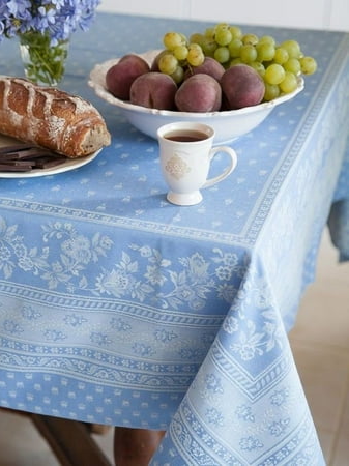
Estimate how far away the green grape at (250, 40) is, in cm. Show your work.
Opposite edges: (242, 39), (258, 39)
True size ~ 2.4 cm
Size in the image = 258 - 242 = 16 px
Focal length ~ 1100 px
Distance from the camera = focal length * true size / size in the image = 1100 * 2.4 / 16 = 165.0 cm
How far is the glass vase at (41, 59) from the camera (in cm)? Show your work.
Opposite edges: (43, 34), (43, 85)
True size ~ 7.9 cm
Size in the image = 85 - 34 = 51 px
Distance from the camera = focal length * true size / size in the image = 1100 * 7.9 / 51 = 170.4 cm
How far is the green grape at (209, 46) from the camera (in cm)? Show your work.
Opposite edges: (209, 37), (209, 56)
True size ~ 2.9 cm
Size in the image = 56 - 37 = 19 px
Distance from the camera = focal length * true size / size in the image = 1100 * 2.9 / 19 = 167.9 cm
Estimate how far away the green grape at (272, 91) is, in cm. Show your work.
Opposite edges: (268, 83), (268, 101)
True size ~ 2.6 cm
Size in the image = 101 - 83 = 18 px
Distance from the camera = focal length * true size / size in the image = 1100 * 2.6 / 18 = 158.9 cm
